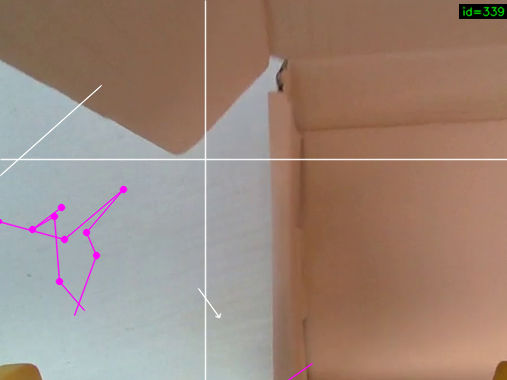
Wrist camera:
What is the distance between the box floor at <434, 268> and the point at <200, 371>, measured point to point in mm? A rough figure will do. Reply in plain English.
distance from the box floor at <434, 268> to the point at <200, 371> is roughly 89 millimeters
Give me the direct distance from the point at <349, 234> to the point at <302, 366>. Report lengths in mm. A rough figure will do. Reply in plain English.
From the point at <349, 234> to the point at <302, 366> it is 48 millimeters.
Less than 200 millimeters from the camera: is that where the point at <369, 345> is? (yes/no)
yes
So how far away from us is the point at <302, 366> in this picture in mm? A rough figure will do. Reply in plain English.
The point at <302, 366> is at a depth of 146 millimeters.
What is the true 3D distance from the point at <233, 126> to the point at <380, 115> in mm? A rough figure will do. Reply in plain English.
A straight line from the point at <233, 126> to the point at <380, 115> would be 51 millimeters long.
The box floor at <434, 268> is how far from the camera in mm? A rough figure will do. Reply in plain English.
From the viewpoint of this photo, the box floor at <434, 268> is 147 millimeters away.
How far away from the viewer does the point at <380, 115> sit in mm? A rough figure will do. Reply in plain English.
In this image, the depth of the point at <380, 115> is roughly 148 millimeters.
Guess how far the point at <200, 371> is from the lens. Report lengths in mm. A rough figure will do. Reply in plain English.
The range from the camera to the point at <200, 371> is 156 millimeters.
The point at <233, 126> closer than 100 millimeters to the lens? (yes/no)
no
